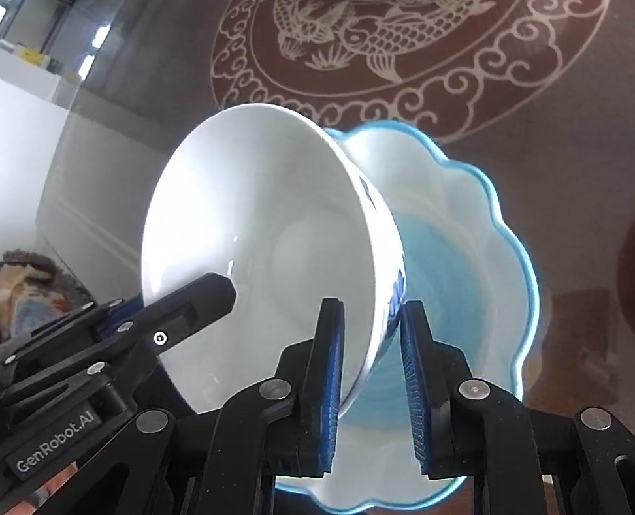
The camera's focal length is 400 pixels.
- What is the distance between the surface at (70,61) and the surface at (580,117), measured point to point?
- about 426.0 cm
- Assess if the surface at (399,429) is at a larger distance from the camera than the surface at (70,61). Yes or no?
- no
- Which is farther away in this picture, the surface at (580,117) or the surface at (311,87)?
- the surface at (311,87)
